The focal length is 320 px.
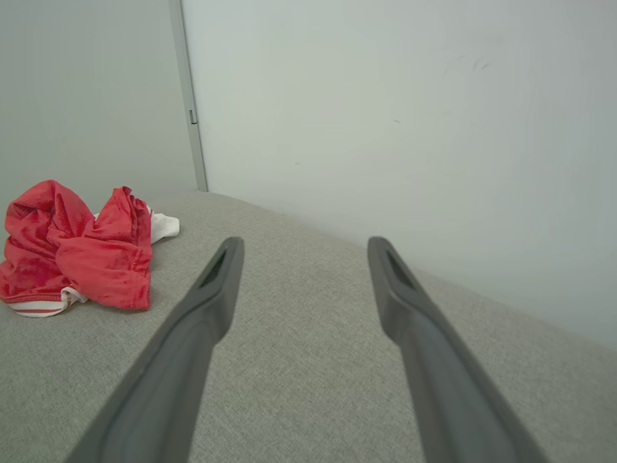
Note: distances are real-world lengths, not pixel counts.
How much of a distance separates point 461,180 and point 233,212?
14.87 inches

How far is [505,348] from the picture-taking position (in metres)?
0.31

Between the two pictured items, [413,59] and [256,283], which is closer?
[256,283]

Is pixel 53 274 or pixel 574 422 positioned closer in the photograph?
pixel 574 422

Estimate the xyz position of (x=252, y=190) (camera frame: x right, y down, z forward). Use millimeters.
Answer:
(-146, -108, 808)

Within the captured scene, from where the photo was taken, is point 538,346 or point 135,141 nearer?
point 538,346

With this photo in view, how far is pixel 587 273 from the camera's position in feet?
1.42

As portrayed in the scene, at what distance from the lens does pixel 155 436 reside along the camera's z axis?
0.179 feet

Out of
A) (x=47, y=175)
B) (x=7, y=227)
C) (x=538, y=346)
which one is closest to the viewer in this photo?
(x=538, y=346)

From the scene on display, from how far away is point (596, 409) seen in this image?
0.25 metres

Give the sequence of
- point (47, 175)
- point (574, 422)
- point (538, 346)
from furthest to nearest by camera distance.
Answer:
point (47, 175)
point (538, 346)
point (574, 422)

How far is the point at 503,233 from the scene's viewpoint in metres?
0.48

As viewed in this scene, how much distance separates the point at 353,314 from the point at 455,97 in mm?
351

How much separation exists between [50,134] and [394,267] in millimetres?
761

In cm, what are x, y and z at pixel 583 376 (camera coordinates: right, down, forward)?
(25.3, 13.3, 28.4)

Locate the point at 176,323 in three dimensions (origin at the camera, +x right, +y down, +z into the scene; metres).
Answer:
(-0.031, 0.022, 0.073)

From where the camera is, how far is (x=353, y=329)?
0.31 metres

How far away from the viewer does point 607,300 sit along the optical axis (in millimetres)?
428

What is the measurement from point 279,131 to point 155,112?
1.052 ft

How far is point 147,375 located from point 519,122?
0.51 metres

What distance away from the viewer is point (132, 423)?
0.177ft

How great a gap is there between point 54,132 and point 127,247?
0.44 metres

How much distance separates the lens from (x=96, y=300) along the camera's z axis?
1.009ft
